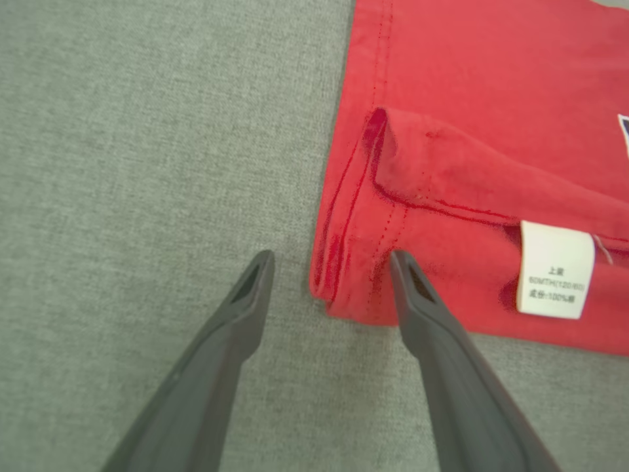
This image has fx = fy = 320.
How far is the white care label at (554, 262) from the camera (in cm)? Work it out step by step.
Actual span ≈ 3.0 cm
Opposite edges: (548, 316), (559, 227)
Apparent span = √((559 - 548)² + (316 - 227)²) = 90 px
Distance from the camera = focal length × actual span / apparent span = 320 × 3.0 / 90 = 10.7 cm
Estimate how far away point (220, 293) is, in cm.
9.0
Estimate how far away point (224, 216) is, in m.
0.096
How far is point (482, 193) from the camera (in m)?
0.104
